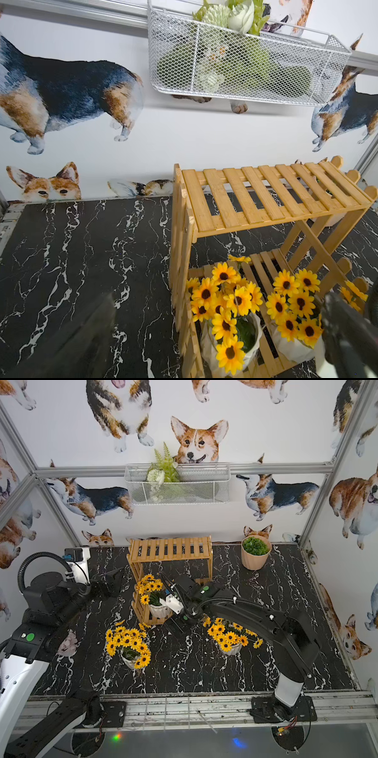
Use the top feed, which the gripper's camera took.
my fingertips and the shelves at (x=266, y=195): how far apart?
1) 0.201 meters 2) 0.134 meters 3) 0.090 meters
1
